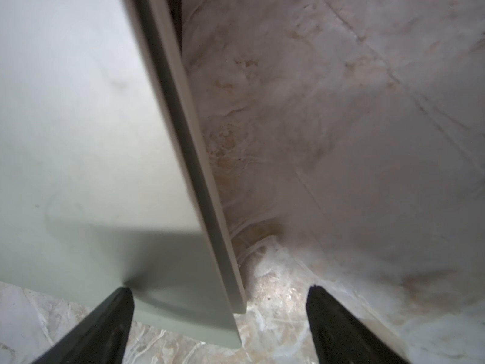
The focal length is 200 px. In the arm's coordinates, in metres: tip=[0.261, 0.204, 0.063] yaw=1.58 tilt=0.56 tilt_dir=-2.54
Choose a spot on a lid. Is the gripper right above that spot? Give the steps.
Lid: at (44, 126)
Where the gripper would land: (246, 257)
Error right in the image ≈ -0.027 m
Error up in the image ≈ 0.063 m
Image right, in the arm's axes = (cos(yaw), sin(yaw)) = (cos(1.58), sin(1.58)) = (-0.009, 1.000)
Image up, in the arm's axes = (-sin(yaw), cos(yaw)) = (-1.000, -0.009)
Move = error right × image right + error up × image up = -0.027 × (-0.009, 1.000) + 0.063 × (-1.000, -0.009) = (-0.063, -0.028) m
New position = tip + move = (0.261, 0.204) + (-0.063, -0.028) = (0.198, 0.176) m
Distance to move = √((-0.063)² + (-0.028)²) = 0.069 m
Lined up (within 0.02 m)? 0.069 ≥ 0.02, so no
